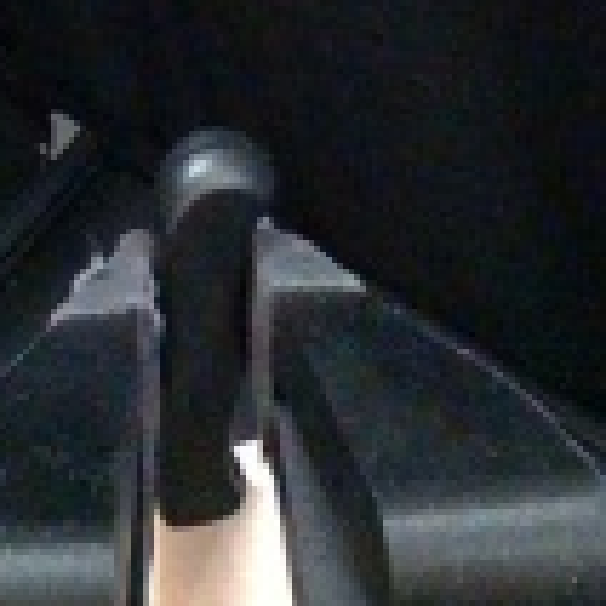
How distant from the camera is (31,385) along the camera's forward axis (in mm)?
93

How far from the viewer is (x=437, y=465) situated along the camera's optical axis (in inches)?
3.31

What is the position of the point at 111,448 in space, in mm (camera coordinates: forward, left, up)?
(85, 18, -10)

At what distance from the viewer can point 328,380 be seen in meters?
0.10

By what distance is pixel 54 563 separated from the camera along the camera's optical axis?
0.07 m

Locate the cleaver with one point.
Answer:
(197,351)

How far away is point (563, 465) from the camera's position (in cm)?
8.4

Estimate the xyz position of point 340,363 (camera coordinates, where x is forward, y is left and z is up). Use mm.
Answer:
(99, -4, -5)

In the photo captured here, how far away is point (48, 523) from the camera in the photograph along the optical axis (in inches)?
2.98

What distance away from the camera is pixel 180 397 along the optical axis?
129 mm

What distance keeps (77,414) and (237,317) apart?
0.04 m

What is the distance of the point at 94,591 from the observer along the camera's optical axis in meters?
0.07
